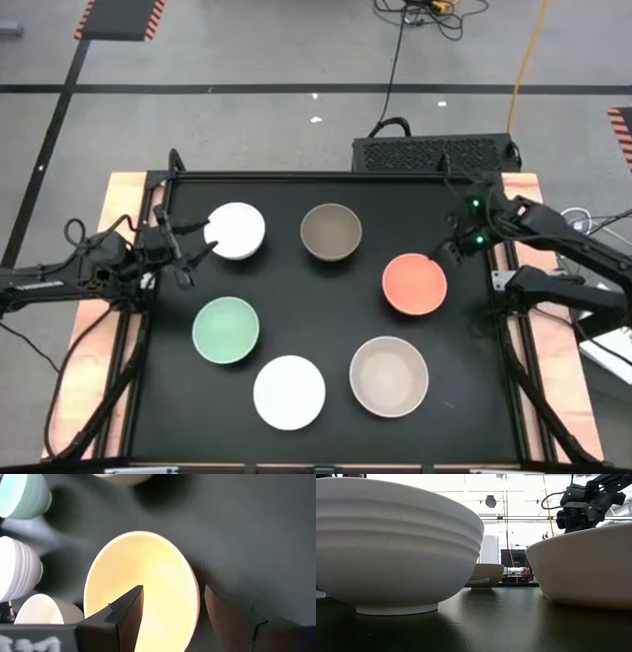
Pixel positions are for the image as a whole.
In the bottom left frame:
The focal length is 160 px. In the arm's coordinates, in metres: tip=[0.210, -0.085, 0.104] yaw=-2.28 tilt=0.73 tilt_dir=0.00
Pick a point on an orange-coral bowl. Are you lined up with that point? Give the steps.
Orange-coral bowl: pixel (148, 588)
Spot straight below the gripper: (194, 591)
Offset right in the picture ≈ -0.084 m
Offset up in the picture ≈ 0.004 m
Picture right, in the arm's axes = (cos(yaw), sin(yaw)) = (cos(-2.28), sin(-2.28)) = (-0.651, -0.759)
Picture up, in the arm's axes = (-sin(yaw), cos(yaw)) = (0.759, -0.651)
Move = offset right × picture right + offset up × picture up = -0.084 × (-0.651, -0.759) + 0.004 × (0.759, -0.651) = (0.058, 0.061) m
Target = tip + move = (0.210, -0.085) + (0.058, 0.061) = (0.268, -0.024) m
Length of the move = √(0.058² + 0.061²) = 0.084 m
Lined up (within 0.02 m)? 0.084 ≥ 0.02, so no
